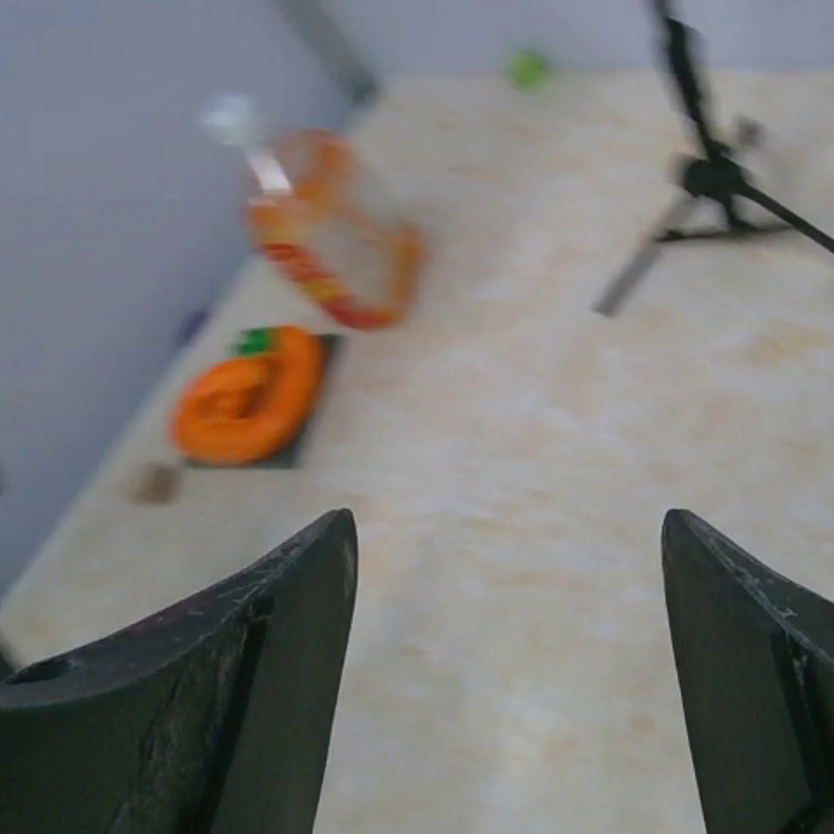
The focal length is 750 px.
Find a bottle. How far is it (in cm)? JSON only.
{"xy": [332, 233], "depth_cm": 55.4}
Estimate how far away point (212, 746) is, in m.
0.077
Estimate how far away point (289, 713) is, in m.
0.102
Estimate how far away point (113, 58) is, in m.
0.692
